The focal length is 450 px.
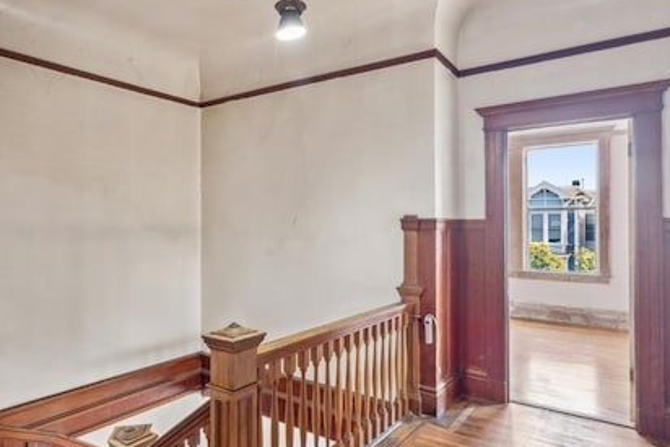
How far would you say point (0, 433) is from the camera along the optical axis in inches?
108

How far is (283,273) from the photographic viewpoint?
409 centimetres

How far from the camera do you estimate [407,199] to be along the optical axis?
11.2 feet

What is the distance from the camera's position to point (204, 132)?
458 cm

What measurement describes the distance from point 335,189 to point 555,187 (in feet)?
13.7

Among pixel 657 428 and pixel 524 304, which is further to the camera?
pixel 524 304

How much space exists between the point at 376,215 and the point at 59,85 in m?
2.70

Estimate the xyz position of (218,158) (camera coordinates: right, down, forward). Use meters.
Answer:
(-1.17, -0.65, 4.49)

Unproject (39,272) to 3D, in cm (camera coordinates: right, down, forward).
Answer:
(-224, 37, 333)

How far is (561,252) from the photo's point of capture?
21.6 feet

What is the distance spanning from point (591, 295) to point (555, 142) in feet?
6.88

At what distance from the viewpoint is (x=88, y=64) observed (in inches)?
144

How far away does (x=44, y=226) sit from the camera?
3366 millimetres

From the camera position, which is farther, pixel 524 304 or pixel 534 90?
pixel 524 304

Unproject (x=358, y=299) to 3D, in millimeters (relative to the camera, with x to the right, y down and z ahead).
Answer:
(179, 614, 3674)

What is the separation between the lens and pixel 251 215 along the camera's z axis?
14.1 ft

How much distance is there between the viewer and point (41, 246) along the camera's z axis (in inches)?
132

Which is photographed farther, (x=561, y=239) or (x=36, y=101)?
(x=561, y=239)

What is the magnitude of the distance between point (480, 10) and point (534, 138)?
344cm

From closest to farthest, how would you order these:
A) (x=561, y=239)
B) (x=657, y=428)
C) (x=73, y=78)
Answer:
(x=657, y=428)
(x=73, y=78)
(x=561, y=239)

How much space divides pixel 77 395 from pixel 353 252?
2463mm

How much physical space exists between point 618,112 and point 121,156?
12.6 ft

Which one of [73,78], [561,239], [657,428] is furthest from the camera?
[561,239]
